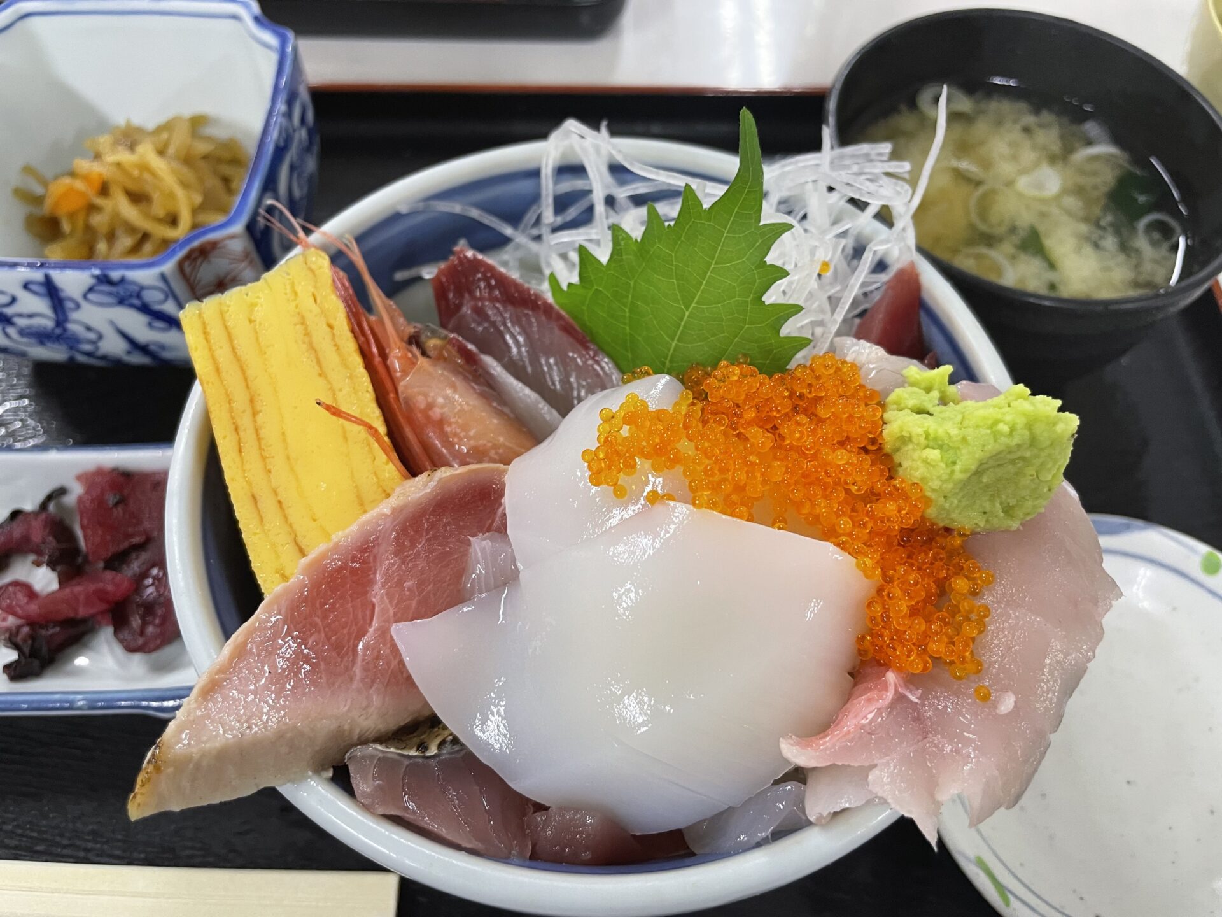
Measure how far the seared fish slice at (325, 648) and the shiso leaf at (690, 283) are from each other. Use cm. 9.5
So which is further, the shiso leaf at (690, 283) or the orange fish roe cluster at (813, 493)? shiso leaf
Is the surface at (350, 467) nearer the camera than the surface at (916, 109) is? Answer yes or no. yes
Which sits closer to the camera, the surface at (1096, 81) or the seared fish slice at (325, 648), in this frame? seared fish slice at (325, 648)
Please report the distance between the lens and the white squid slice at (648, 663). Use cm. 18.0
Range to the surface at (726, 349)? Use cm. 22.4
